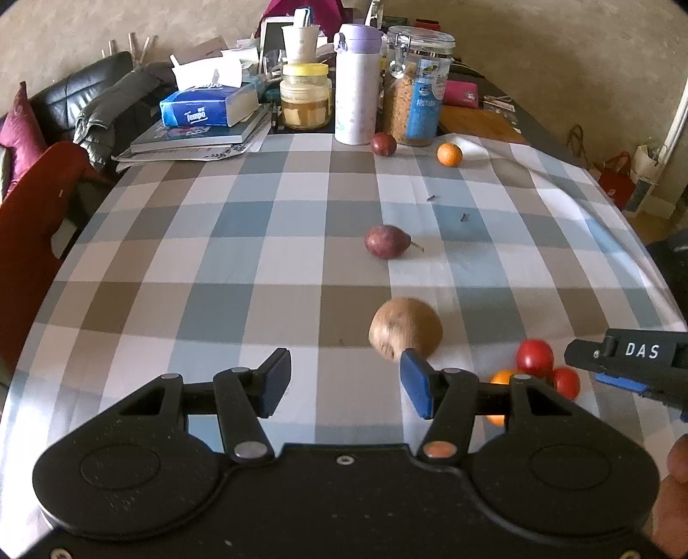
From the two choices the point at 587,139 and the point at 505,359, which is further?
the point at 587,139

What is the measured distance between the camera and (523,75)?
121.7 cm

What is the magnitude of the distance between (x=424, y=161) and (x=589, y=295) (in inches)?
11.57

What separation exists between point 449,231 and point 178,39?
1.650 metres

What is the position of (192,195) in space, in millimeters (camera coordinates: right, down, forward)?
(-202, -111, 376)

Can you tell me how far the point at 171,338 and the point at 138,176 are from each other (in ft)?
1.079

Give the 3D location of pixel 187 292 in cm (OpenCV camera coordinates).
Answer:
(-15.1, 1.2, 27.9)

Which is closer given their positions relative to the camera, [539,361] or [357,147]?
[539,361]

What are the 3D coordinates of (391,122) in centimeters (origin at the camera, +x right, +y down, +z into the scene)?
(6.9, -24.3, 44.9)

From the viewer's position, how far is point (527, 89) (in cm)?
127.0

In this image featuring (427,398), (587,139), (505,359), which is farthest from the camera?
(587,139)

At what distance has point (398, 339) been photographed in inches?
8.46

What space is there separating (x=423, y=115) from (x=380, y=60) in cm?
10.4

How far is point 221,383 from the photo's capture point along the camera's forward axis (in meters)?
0.090

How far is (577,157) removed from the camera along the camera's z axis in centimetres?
147.0

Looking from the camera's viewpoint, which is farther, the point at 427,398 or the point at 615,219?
the point at 615,219

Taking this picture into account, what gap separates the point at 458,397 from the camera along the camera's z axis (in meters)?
0.082

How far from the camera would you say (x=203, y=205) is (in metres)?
0.361

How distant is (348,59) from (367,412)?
420mm

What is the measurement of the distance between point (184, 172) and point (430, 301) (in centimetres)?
38.5

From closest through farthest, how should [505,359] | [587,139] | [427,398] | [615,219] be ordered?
[427,398], [505,359], [615,219], [587,139]

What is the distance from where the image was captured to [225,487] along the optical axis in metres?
0.048

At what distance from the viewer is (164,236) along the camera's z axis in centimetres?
32.7
